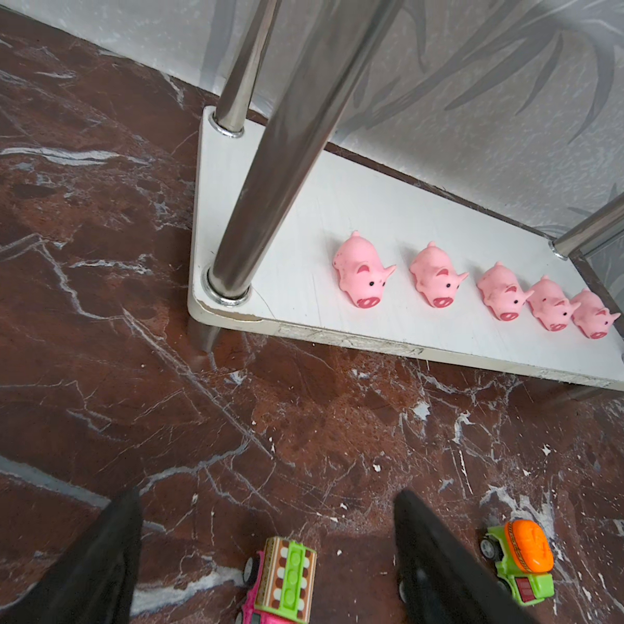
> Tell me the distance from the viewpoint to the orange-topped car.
approximately 24.5 cm
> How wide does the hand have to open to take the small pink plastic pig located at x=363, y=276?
approximately 4.1 cm
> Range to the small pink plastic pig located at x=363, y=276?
approximately 23.2 cm
